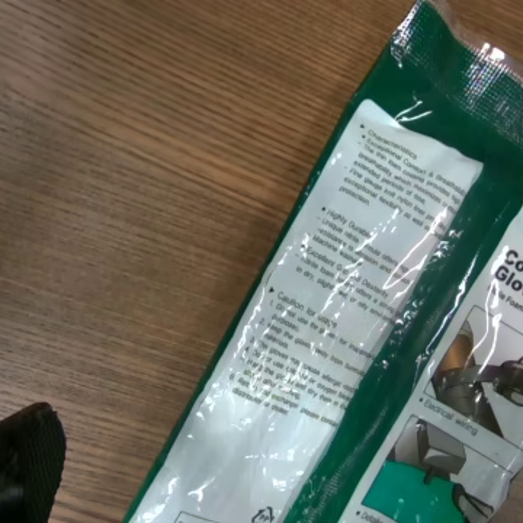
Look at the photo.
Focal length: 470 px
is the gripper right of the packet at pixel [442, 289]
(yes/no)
No.
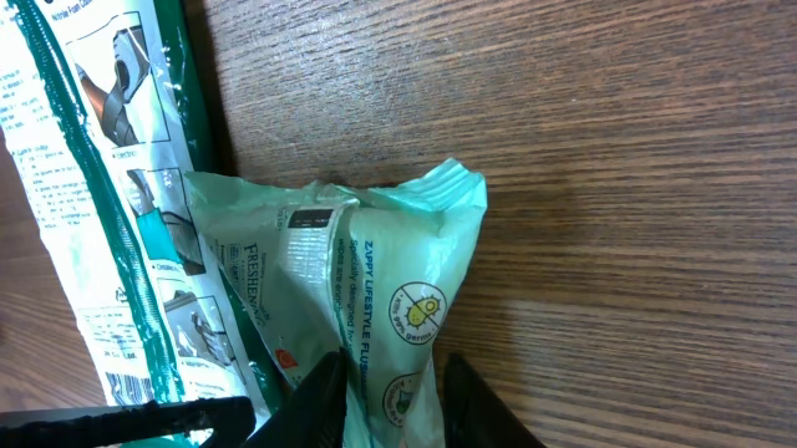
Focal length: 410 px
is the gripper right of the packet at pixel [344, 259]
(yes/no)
Yes.
